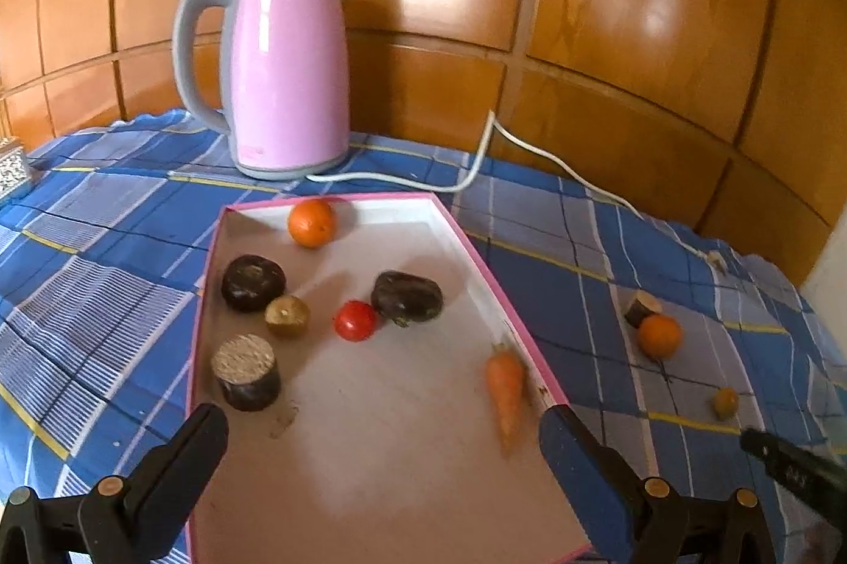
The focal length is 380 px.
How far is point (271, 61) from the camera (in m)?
0.31
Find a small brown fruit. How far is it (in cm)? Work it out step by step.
Location: (288, 315)
Opposite edges: (264, 316), (310, 316)
Apparent size = 310 - 264 = 46 px
True size ~ 2.8 cm
Depth = focal length * true size / apparent size = 380 * 2.8 / 46 = 23.1 cm
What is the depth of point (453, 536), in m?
0.15
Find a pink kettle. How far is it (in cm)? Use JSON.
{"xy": [288, 73], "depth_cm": 31.8}
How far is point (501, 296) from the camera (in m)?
0.24
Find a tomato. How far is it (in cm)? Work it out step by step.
Location: (355, 320)
Opposite edges: (346, 339), (367, 303)
Apparent size = sqrt((367 - 346)**2 + (339 - 303)**2) = 42 px
True size ~ 2.5 cm
Depth = focal length * true size / apparent size = 380 * 2.5 / 42 = 22.6 cm
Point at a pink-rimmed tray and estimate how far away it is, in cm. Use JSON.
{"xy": [514, 325], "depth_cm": 22.1}
